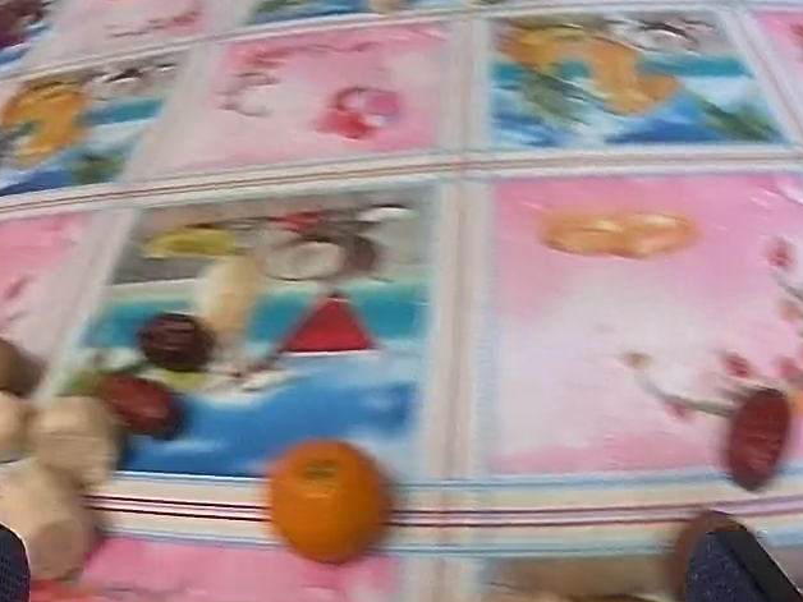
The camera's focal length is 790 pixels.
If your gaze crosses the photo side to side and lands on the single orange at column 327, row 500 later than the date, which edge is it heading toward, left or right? left
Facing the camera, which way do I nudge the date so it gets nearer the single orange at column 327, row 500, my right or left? right
